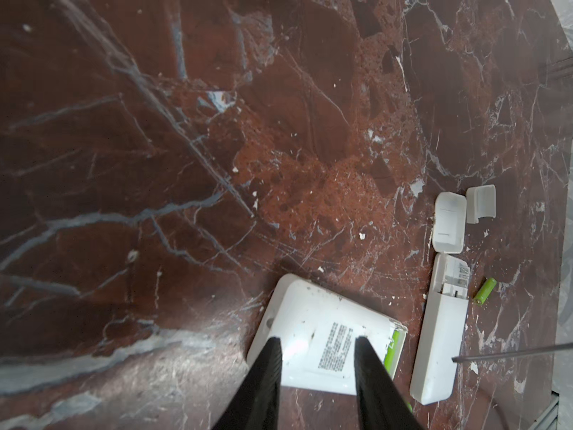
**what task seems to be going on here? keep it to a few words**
putting in or swapping batteries

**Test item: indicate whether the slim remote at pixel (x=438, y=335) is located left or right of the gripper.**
Right

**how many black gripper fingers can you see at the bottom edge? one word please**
two

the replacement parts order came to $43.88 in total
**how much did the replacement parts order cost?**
the order cost $43.88.

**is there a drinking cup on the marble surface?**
no, there's no cup

